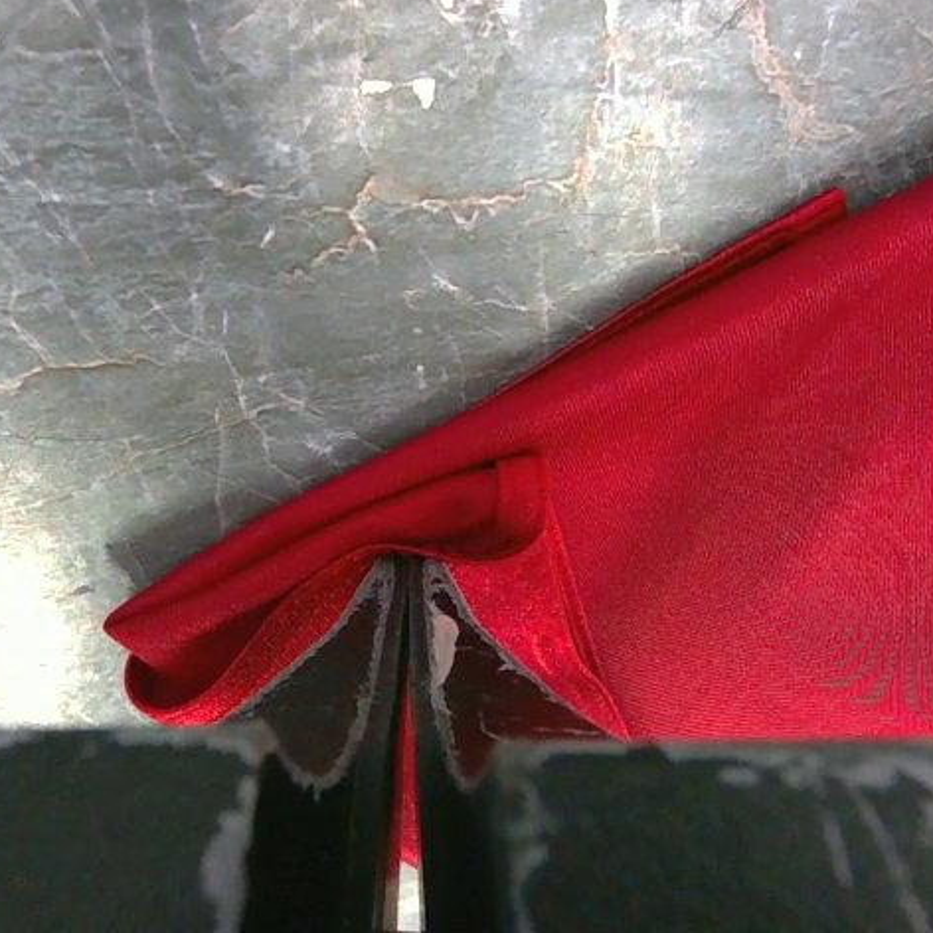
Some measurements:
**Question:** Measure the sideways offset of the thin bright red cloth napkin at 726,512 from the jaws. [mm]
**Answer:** 65 mm to the right to line up with the thin bright red cloth napkin at 726,512.

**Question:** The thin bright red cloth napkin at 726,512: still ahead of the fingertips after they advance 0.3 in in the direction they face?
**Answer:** Yes

